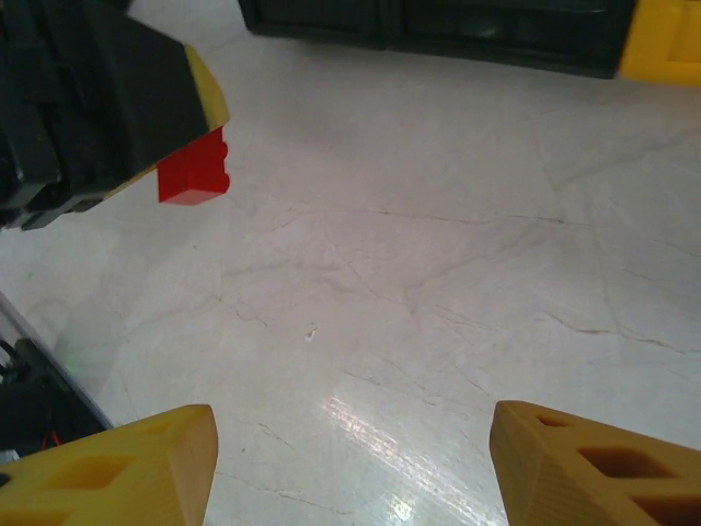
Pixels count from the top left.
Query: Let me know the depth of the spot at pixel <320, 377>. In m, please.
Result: ~0.270 m.
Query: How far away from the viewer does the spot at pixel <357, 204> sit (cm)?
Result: ~27.3 cm.
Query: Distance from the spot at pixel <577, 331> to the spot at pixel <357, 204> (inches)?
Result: ~5.6 in.
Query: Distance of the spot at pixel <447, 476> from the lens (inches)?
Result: ~8.7 in.
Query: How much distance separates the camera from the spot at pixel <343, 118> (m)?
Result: ~0.289 m.
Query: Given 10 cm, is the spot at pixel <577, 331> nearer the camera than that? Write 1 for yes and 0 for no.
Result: 0
